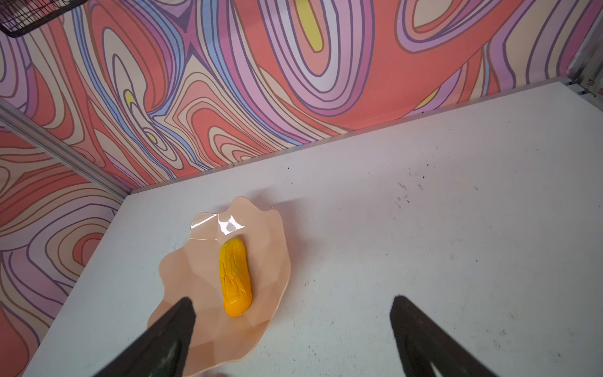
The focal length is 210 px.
depth from camera for the bowl at (182, 270)
I need it in millimetres. Just the number. -> 391
Distance of the spot at pixel (322, 158) from the lens, in millimetres? Just the number. -> 484
Is the spot at pixel (175, 210) at less than 300 millimetres from the camera? (yes/no) -> No
I need to know: is the spot at pixel (300, 218) over 200 millimetres from the camera? (yes/no) -> Yes
Find out if the spot at pixel (145, 307) is farther than 200 millimetres from the camera
(yes/no) -> Yes
Where along the depth axis is the spot at pixel (73, 45), counting from the camera, in millimetres? Just the number. -> 425
Please compute the straight-line distance between the spot at pixel (300, 218) and the bowl at (182, 270). I need it in millimetres. Just the number. -> 236
